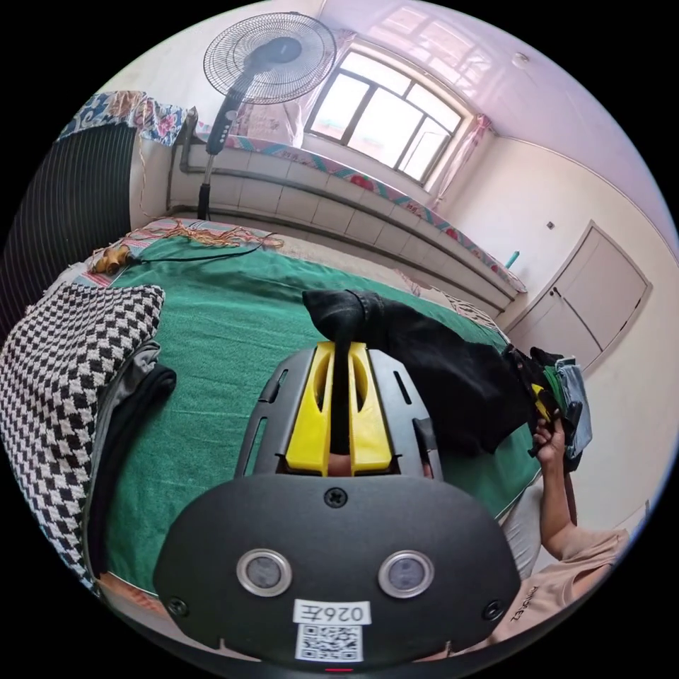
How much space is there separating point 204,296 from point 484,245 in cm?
419.2

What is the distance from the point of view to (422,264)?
182.6 cm

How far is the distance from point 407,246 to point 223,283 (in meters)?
1.65

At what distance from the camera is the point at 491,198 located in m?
2.58

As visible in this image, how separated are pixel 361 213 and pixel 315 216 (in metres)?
0.36

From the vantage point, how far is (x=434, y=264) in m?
1.84

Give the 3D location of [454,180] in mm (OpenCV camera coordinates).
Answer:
(2377, -3475, 2936)

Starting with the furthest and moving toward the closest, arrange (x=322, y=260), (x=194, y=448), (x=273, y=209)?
(x=273, y=209)
(x=322, y=260)
(x=194, y=448)

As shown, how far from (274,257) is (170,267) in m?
0.37

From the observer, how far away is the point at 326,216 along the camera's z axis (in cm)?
133.3

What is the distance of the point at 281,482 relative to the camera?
51 mm

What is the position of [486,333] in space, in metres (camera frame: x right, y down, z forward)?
(0.935, -0.075, 1.085)

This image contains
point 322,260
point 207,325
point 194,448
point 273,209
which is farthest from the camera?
point 273,209

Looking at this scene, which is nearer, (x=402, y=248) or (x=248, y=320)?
(x=248, y=320)

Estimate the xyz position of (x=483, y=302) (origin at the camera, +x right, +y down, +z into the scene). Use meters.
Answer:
(2.073, -0.626, 2.451)

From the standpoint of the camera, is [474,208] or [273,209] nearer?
[273,209]

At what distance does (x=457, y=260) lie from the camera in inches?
72.10

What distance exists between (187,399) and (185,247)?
552 millimetres

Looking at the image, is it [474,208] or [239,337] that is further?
[474,208]

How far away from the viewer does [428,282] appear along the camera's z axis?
2.01 m

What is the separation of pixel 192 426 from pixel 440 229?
2.11 meters

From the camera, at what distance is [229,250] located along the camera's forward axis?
23.22 inches

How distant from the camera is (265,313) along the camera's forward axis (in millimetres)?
507
